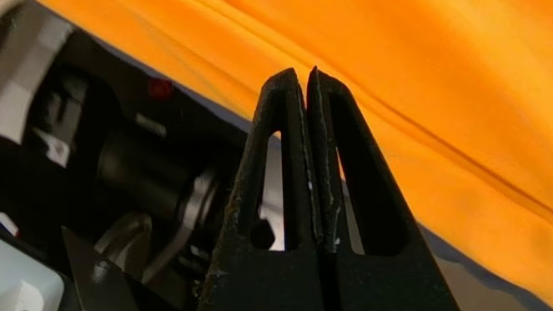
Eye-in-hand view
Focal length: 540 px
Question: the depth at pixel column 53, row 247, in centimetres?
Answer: 37.1 centimetres.

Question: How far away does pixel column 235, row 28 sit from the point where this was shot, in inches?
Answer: 8.1 inches.

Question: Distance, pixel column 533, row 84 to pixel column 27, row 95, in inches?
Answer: 25.9 inches.

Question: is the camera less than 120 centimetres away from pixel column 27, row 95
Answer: Yes.

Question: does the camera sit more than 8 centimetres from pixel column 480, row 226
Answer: Yes.

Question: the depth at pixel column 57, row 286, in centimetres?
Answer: 35.0 centimetres.

